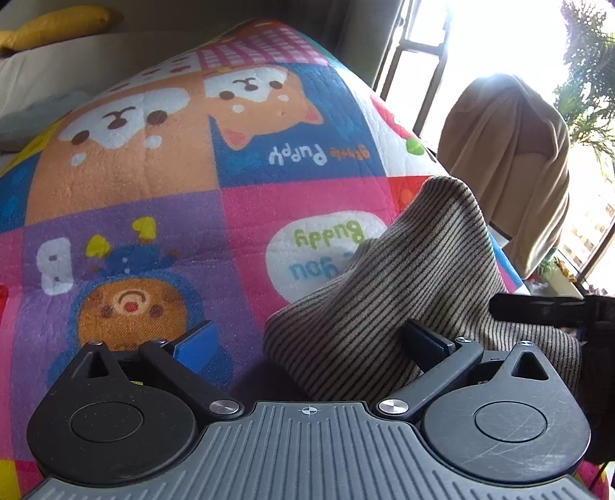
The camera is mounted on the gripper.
the patchwork quilt @ x=162, y=200 depth from viewpoint	22.1 cm
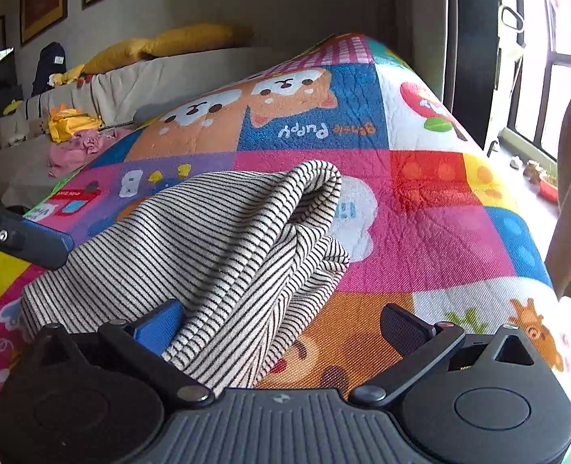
point x=47, y=139 depth from viewpoint	112.5 cm
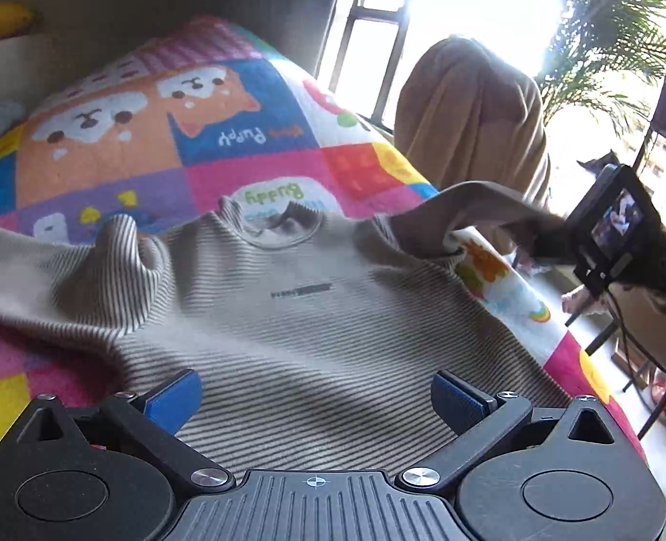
the beige striped long-sleeve shirt @ x=295, y=315 depth from viewpoint	27.5 cm
